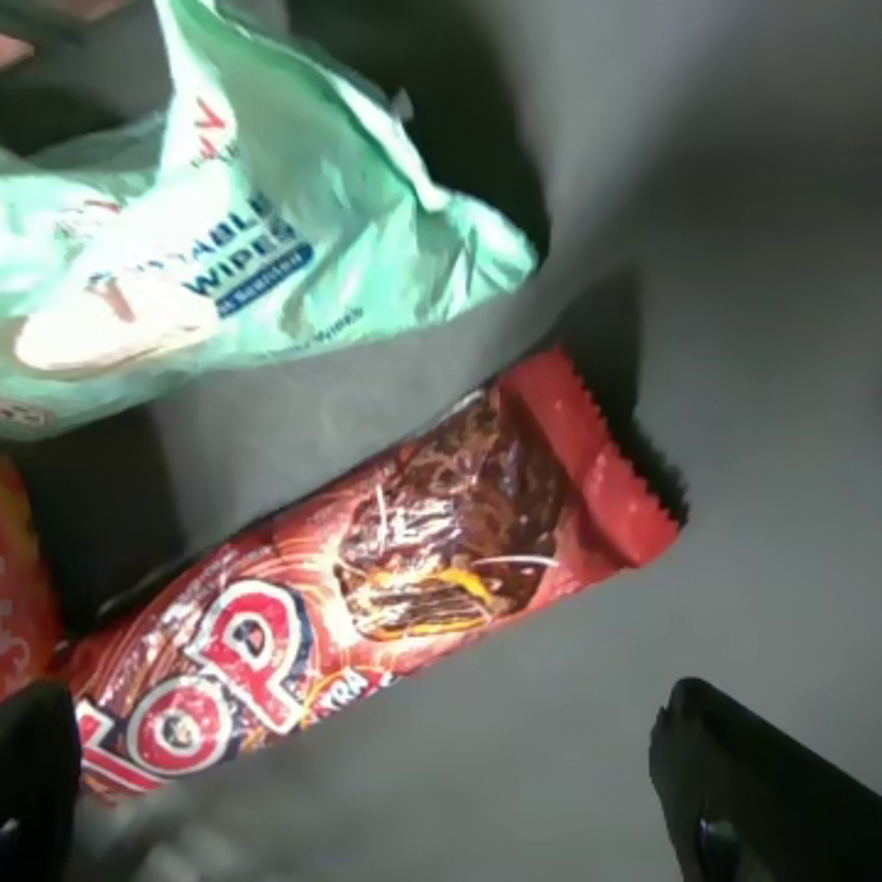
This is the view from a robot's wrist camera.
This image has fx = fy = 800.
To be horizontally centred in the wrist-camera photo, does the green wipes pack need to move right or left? right
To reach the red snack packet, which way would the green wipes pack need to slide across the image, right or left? right
